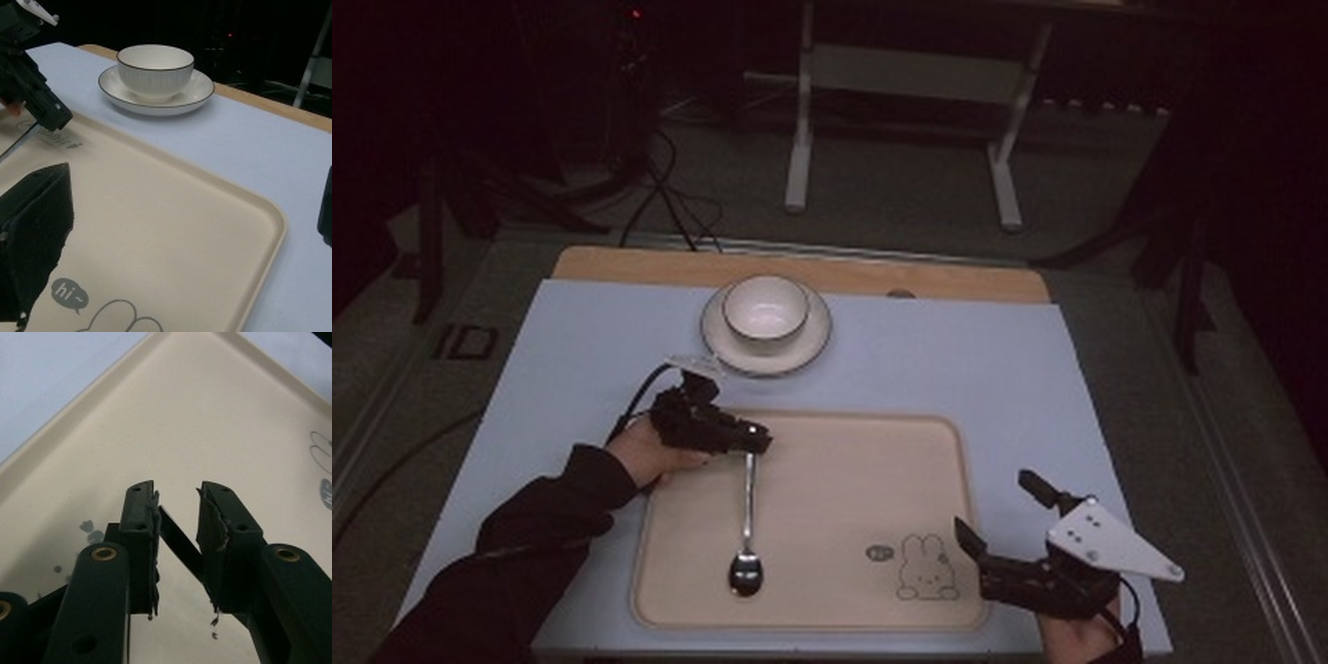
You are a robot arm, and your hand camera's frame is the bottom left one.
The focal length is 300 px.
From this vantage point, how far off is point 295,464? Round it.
Its depth is about 24 cm.
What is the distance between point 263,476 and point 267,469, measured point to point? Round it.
Around 1 cm, point to point.
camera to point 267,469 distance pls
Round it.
22 cm.
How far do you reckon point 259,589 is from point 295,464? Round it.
About 19 cm.
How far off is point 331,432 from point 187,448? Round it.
Approximately 19 cm.
